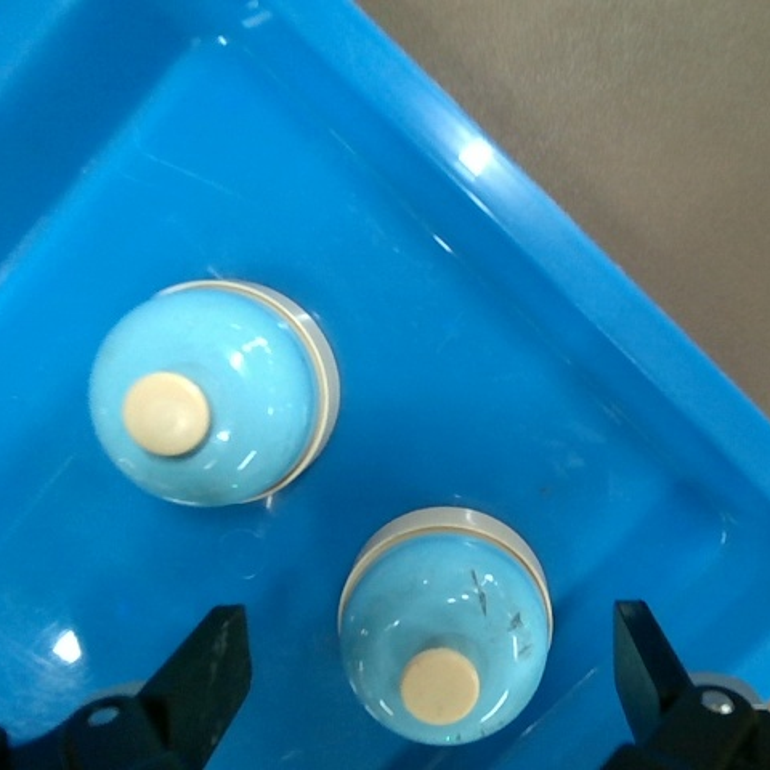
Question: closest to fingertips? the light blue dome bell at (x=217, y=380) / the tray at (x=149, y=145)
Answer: The light blue dome bell

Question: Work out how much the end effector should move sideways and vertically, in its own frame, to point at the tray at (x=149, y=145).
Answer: Left 8.2 cm / up 12.7 cm

